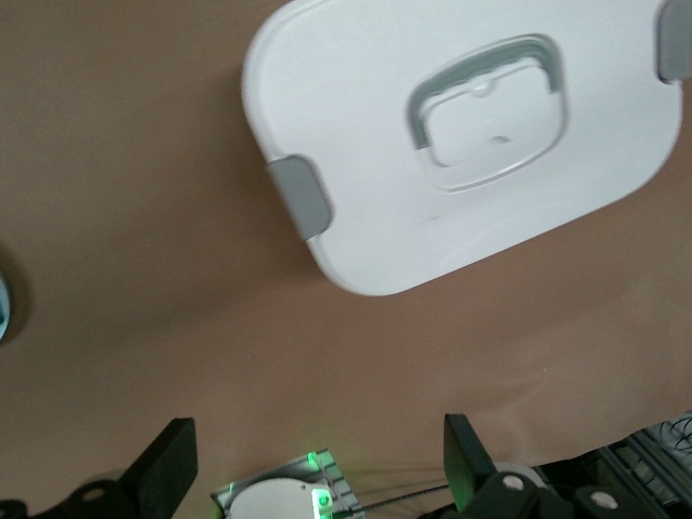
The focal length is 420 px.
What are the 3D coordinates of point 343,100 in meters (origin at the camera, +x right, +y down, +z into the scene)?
(-0.004, -0.116, 0.294)

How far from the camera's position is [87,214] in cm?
44.4

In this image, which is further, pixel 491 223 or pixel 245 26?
pixel 245 26

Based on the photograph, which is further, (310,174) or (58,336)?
(58,336)

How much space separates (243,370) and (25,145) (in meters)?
0.350

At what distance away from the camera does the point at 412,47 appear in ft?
0.941

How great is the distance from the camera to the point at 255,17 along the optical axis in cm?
39.4

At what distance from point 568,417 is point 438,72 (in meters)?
0.669

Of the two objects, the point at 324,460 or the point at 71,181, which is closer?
the point at 71,181

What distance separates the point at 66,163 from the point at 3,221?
9.4 cm

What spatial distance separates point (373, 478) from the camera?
704mm

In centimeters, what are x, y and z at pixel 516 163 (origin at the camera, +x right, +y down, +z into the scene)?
(13.7, -8.2, 34.3)

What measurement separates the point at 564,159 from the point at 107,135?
430 millimetres

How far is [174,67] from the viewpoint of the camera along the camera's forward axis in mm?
400

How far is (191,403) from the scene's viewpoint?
57.3cm

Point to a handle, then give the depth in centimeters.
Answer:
[487,65], 30.4 centimeters

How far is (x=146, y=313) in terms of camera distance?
1.655ft

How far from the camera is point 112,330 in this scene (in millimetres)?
506
